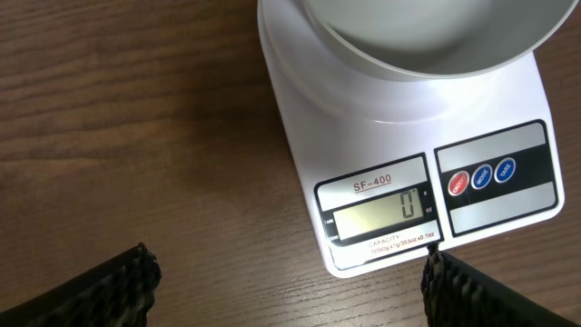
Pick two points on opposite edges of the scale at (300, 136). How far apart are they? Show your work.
Actual span ≈ 15.0 cm
Opposite edges: (289, 143), (537, 72)
Apparent span = √((537 − 289)² + (143 − 72)²) = 258 px
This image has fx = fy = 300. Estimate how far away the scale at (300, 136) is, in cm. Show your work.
Depth = focal length × actual span ÷ apparent span = 300 × 15.0 ÷ 258 = 17.4 cm
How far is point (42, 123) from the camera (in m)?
0.189
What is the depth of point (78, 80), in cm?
19.0
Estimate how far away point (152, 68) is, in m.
0.190
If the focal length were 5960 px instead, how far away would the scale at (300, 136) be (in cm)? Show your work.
Depth = focal length × actual span ÷ apparent span = 5960 × 15.0 ÷ 258 = 346.5 cm
